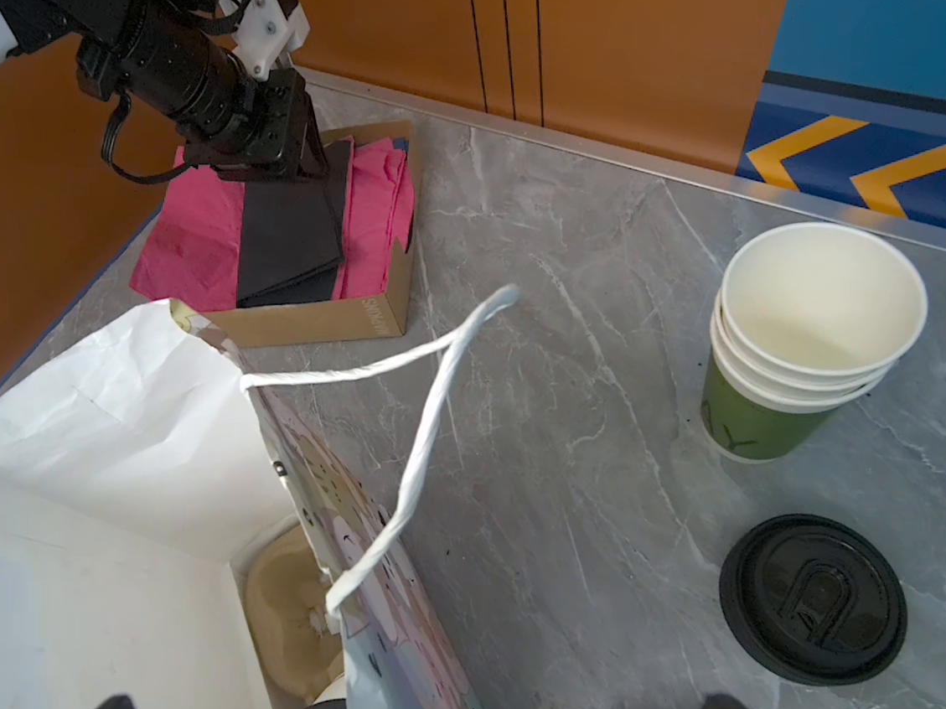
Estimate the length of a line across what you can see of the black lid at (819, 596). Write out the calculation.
True size ≈ 8.9 cm
Endpoints: (756, 659), (871, 545)
Size in the image = √((871 − 756)² + (659 − 545)²) = 162 px
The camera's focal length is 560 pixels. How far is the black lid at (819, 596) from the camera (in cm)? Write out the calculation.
Distance = focal length × true size ÷ size in the image = 560 × 8.9 ÷ 162 = 30.8 cm
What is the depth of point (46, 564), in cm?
24.8
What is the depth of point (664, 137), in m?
0.549
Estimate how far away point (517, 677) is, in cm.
37.0
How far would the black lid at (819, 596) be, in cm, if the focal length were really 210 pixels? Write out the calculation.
Distance = focal length × true size ÷ size in the image = 210 × 8.9 ÷ 162 = 11.5 cm
